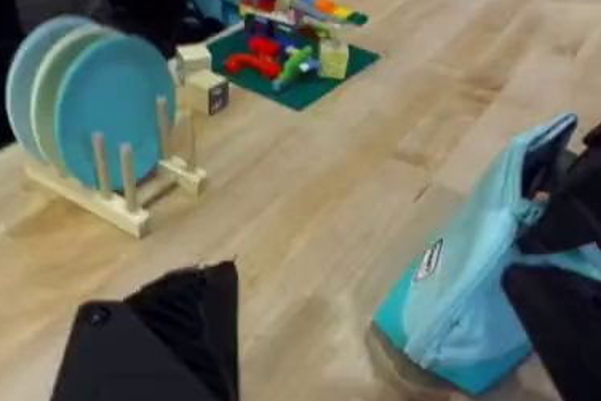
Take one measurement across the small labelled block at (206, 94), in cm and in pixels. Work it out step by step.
True size ≈ 4.2 cm
Opposite edges: (206, 71), (206, 114)
Size in the image = 114 - 71 = 43 px
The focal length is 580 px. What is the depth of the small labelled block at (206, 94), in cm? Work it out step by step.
Distance = focal length · true size / size in the image = 580 · 4.2 / 43 = 56.7 cm
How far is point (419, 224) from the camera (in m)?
0.457
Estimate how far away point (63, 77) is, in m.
0.389
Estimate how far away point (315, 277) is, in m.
0.410
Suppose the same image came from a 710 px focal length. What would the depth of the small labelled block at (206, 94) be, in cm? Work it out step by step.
Distance = focal length · true size / size in the image = 710 · 4.2 / 43 = 69.3 cm
